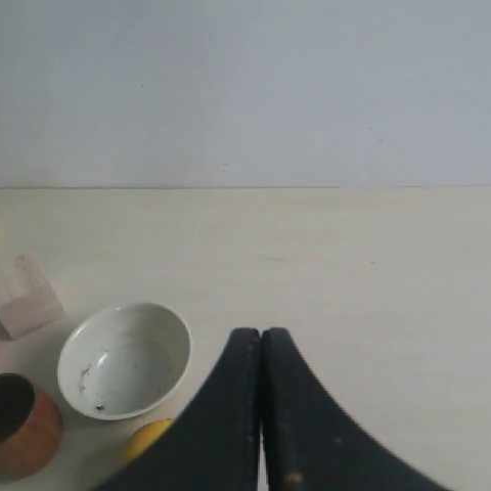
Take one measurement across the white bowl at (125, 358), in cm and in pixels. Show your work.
Physical span ≈ 10.9 cm
Edge pixels: (93, 316), (156, 404)
Apparent span = sqrt((156 - 93)^2 + (404 - 316)^2) = 108 px
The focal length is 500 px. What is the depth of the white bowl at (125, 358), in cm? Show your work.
Depth = focal length * physical span / apparent span = 500 * 10.9 / 108 = 50.5 cm
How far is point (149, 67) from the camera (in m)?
0.600
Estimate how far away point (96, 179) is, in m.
0.737
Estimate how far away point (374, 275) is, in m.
0.602
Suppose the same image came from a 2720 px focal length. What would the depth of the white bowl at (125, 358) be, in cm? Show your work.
Depth = focal length * physical span / apparent span = 2720 * 10.9 / 108 = 274.5 cm
